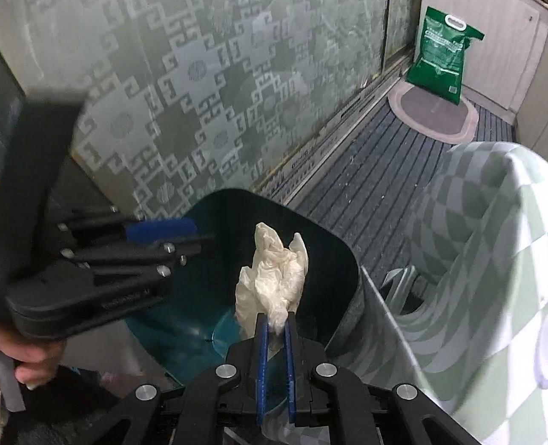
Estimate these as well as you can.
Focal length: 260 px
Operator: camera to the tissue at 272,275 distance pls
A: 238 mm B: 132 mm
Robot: B
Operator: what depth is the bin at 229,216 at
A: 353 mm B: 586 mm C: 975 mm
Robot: A
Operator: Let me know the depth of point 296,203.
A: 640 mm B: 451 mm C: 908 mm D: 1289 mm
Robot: A
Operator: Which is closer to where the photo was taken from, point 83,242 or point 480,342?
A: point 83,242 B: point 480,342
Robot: B
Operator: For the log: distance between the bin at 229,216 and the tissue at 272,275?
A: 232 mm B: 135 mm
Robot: A
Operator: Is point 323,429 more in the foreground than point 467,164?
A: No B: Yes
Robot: B
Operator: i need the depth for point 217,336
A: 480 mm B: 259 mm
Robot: A
